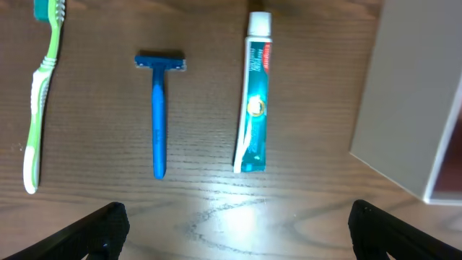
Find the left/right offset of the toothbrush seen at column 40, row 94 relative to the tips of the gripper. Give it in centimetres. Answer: Best guess: 16.3 cm left.
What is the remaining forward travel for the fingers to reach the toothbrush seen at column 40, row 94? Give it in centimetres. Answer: 11.9 cm ahead.
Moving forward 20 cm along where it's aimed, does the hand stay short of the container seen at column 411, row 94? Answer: No
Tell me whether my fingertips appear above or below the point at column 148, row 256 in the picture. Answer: In the picture, the fingertips are above the point at column 148, row 256.
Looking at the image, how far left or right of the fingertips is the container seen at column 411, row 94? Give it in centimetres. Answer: Approximately 13.0 cm right.
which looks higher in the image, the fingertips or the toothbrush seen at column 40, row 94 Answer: In the image, the toothbrush seen at column 40, row 94 appears higher than the fingertips.
